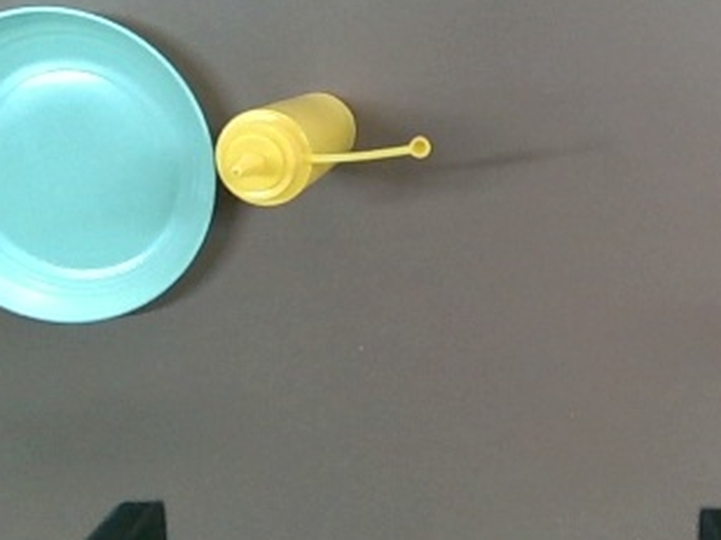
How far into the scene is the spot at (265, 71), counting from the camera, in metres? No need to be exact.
0.58m.
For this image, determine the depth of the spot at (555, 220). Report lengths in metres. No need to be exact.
0.58m.
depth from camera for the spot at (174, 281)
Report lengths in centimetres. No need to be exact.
60cm.
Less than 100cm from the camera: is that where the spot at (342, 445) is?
Yes.
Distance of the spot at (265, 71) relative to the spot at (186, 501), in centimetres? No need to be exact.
31cm.
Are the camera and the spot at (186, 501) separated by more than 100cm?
No.
